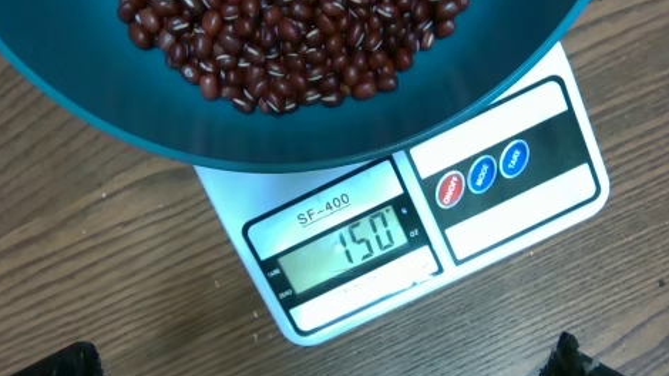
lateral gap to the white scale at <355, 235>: right by 11 mm
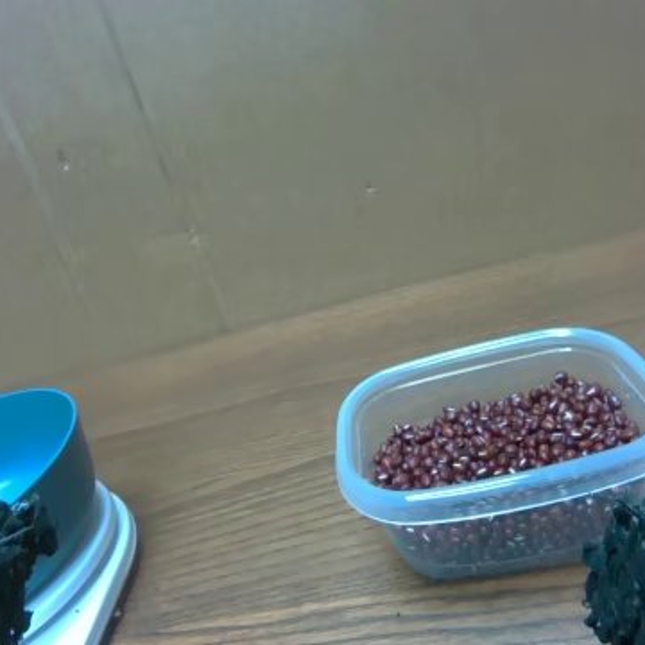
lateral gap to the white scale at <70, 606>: left by 139 mm
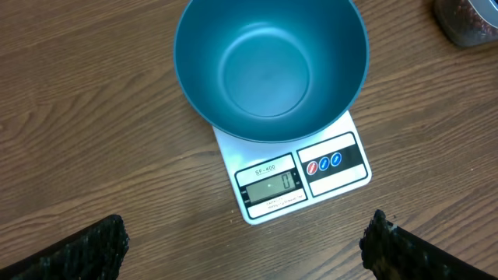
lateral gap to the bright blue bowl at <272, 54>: right by 26 mm
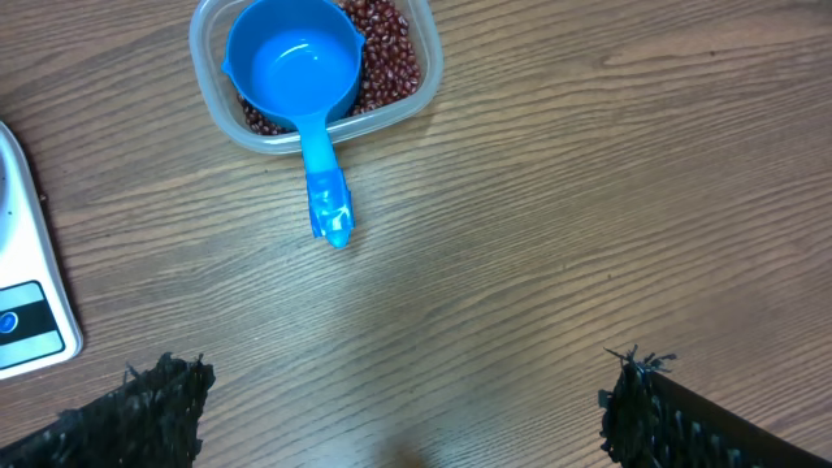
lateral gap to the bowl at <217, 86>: left by 129 mm
